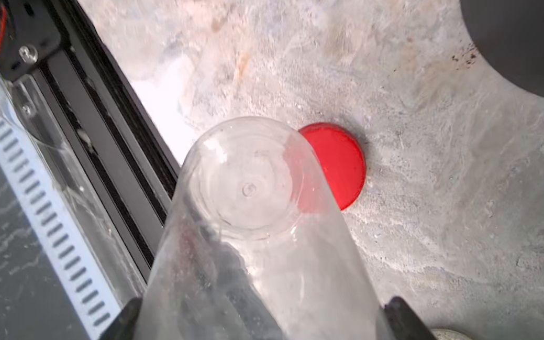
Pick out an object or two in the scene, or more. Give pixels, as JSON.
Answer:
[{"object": "small clear jar", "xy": [255, 230]}]

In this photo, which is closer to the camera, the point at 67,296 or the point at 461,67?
the point at 461,67

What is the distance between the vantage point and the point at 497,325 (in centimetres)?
31.5

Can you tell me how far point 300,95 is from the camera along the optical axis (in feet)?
1.03

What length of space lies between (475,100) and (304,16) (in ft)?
0.53

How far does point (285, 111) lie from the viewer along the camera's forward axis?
31.5cm

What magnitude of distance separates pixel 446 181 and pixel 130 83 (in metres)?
0.30

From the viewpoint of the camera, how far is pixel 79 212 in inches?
12.95

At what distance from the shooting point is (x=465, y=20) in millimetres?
294

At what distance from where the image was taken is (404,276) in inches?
12.53

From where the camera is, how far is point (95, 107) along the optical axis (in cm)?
32.3

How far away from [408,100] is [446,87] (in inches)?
1.31

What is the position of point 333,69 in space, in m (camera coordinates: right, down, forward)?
(0.055, -0.085, 0.309)

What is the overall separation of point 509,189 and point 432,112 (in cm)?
8.5

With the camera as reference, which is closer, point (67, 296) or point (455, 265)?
point (455, 265)

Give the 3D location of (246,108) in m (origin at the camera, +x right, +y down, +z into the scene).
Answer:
(-0.023, -0.054, 0.318)

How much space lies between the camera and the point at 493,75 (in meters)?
0.30
